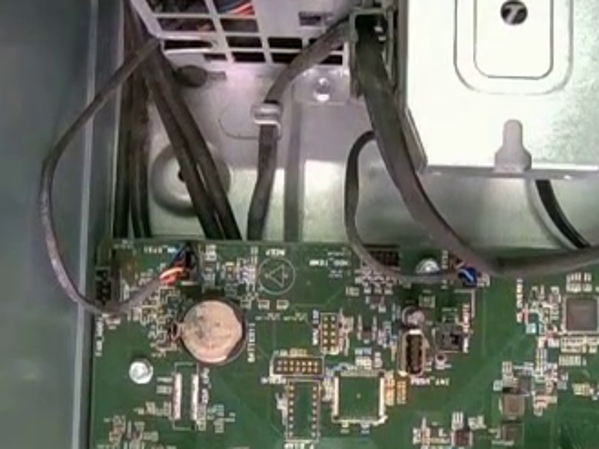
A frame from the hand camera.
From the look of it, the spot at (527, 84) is 6 in from the camera.
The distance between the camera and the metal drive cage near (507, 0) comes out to 6 in.
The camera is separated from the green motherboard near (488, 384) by 9 in.
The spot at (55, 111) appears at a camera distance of 9 in.
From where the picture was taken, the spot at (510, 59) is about 6 in away.
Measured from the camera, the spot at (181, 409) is 9 in away.
